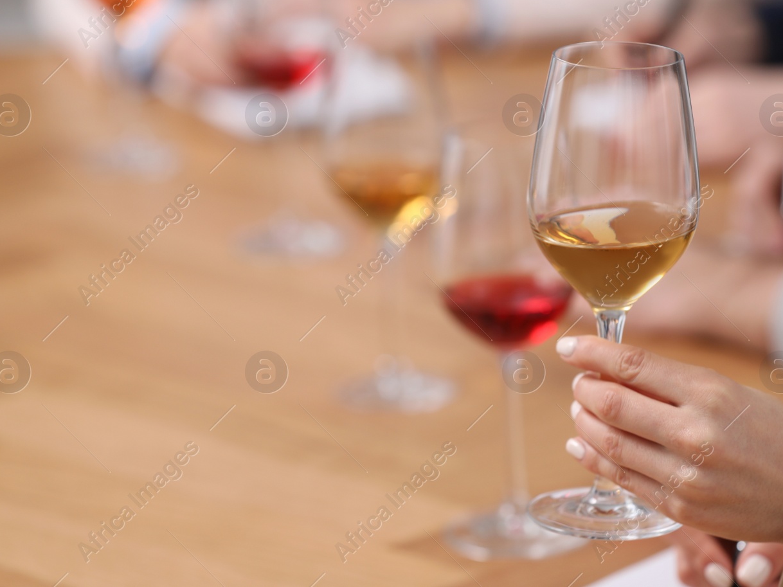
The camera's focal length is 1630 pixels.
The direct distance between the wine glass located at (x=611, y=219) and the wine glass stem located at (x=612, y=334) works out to 54 mm.
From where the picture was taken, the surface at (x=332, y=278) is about 1090 mm away.
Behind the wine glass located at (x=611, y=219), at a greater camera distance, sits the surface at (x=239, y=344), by 318 mm.
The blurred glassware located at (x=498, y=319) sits 794 mm from the camera.
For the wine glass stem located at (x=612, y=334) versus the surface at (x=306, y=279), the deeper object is the surface at (x=306, y=279).
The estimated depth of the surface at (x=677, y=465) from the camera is 613 mm.
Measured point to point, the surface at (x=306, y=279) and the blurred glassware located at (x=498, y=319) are 313 mm apart.
